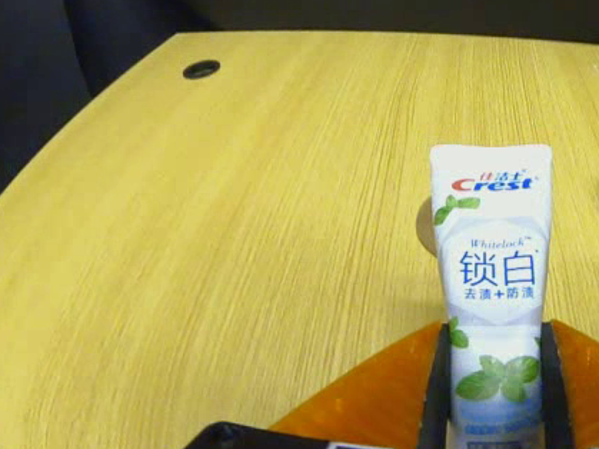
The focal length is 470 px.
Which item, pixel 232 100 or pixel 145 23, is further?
pixel 145 23

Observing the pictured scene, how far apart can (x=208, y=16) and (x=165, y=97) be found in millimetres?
208

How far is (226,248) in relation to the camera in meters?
0.346

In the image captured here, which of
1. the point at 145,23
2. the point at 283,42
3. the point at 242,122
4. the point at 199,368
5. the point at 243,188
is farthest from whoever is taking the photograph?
the point at 145,23

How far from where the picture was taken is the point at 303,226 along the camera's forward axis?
34.8cm

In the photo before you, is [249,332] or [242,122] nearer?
[249,332]

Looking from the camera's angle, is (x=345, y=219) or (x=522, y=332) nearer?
(x=522, y=332)

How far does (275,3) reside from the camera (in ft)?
1.923

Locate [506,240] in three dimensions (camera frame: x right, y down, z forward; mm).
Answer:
(59, 6, 123)

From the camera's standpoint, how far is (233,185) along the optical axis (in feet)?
1.299

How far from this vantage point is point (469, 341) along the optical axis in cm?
12.9

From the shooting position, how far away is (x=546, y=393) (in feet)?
0.323

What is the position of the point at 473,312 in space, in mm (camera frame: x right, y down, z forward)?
(50, 31, 129)

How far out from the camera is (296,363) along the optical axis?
10.64 inches

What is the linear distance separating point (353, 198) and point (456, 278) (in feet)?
0.761

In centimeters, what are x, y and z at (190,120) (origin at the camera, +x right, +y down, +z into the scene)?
(-12.5, -11.7, 48.3)

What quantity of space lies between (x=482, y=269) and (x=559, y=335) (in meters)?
0.037

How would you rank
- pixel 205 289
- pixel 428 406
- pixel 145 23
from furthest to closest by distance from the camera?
pixel 145 23, pixel 205 289, pixel 428 406

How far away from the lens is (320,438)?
9.5 centimetres

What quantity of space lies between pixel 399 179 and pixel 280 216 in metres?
0.103

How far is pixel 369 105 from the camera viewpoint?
1.473ft

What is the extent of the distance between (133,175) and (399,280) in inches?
11.06

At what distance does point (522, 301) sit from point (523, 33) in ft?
1.805
